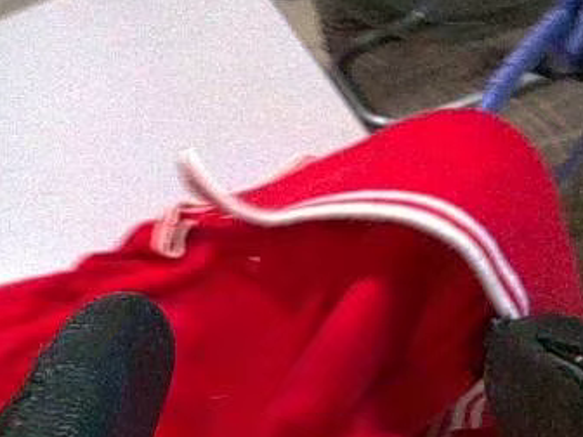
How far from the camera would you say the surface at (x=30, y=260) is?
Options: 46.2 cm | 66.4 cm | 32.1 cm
46.2 cm
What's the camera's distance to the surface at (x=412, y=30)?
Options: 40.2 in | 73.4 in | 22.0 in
40.2 in
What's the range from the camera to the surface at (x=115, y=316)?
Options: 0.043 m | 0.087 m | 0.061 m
0.087 m
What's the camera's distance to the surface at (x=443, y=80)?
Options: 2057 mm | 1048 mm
1048 mm
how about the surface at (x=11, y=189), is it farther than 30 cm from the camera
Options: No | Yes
Yes
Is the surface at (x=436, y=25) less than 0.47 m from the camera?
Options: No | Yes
No
